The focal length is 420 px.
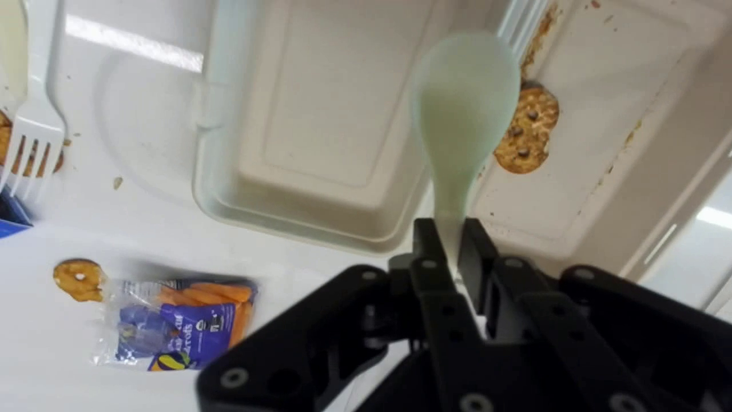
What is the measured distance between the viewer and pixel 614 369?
7.6 cm

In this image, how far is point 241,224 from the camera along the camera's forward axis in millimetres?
274

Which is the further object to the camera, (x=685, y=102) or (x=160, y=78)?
(x=685, y=102)

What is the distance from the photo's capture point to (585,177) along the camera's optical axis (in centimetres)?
31.1

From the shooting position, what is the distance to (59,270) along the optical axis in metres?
0.314

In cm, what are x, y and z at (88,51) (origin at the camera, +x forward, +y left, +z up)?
(24.1, 16.0, 8.9)

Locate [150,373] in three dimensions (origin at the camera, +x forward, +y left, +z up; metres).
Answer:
(0.390, 0.202, -0.154)

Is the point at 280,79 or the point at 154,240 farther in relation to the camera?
the point at 154,240

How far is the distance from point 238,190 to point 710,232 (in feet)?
1.277

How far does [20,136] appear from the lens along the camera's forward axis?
0.256 m

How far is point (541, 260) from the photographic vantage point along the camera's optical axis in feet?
1.141

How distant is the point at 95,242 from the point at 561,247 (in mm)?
359

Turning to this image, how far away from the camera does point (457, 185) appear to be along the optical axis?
16.0cm

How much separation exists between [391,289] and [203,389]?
2.30 inches

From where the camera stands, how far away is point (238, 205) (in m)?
0.279

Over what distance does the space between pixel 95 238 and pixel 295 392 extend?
0.939 feet

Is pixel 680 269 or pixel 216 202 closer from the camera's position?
pixel 216 202

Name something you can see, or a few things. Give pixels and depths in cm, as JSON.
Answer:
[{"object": "foam container", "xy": [326, 103], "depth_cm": 26.7}, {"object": "fork", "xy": [40, 109], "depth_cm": 25.1}, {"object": "blue bag", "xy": [11, 228], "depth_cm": 27.8}, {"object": "carrot packet", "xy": [197, 332], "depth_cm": 30.9}]
